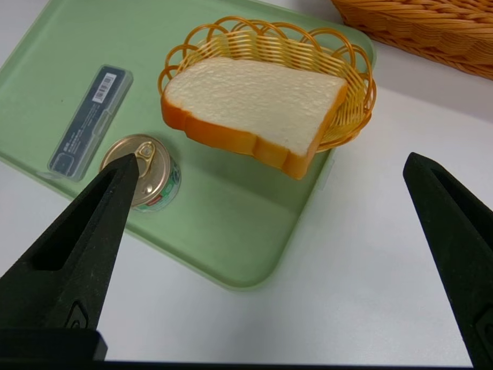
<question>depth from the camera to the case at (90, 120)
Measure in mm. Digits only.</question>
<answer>349</answer>
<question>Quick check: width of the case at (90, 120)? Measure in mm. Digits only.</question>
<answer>37</answer>
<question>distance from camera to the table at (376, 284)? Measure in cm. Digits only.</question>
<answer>27.4</answer>
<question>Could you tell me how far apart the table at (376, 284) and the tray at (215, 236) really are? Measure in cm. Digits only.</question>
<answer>13.8</answer>
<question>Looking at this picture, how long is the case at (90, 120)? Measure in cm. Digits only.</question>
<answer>12.8</answer>
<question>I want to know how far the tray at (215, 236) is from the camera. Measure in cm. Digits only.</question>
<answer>30.7</answer>
